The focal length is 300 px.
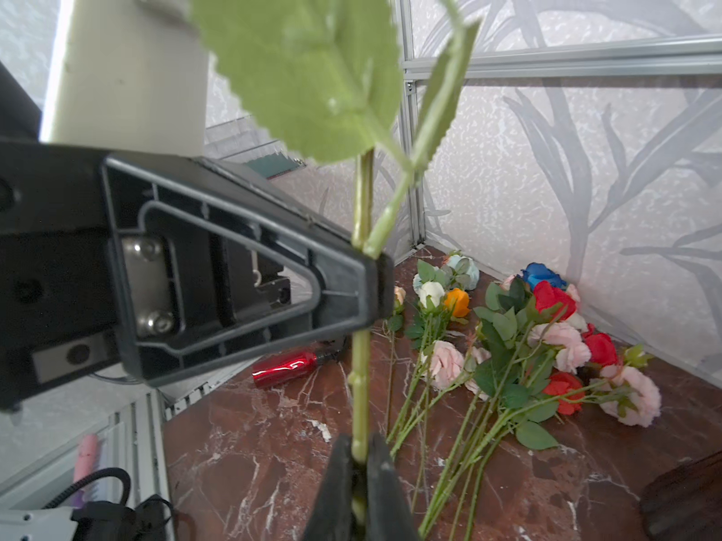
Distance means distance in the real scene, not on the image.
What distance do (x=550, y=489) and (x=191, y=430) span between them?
0.568 meters

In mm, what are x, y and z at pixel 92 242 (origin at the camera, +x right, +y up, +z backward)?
(-79, 8, -88)

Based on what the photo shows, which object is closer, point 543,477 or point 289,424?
point 543,477

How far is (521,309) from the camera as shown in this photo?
50.4cm

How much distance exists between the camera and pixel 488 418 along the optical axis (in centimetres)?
46.8

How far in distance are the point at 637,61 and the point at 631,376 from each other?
365 millimetres

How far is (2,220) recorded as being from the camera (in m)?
0.070

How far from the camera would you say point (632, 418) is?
0.405 meters

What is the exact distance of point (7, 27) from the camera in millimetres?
358

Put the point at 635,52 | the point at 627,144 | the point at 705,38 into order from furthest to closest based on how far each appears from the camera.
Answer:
the point at 627,144
the point at 635,52
the point at 705,38

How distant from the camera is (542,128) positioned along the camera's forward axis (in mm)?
512

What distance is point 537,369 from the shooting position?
44.6 cm

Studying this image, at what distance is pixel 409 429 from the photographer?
0.465 m

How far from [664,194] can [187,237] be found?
581 millimetres

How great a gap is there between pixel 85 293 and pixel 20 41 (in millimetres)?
512

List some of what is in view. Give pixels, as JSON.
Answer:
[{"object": "red cylinder", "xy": [284, 368]}]

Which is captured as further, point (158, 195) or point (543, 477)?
point (543, 477)

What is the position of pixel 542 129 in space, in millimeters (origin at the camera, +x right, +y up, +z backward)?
(300, 219, -513)
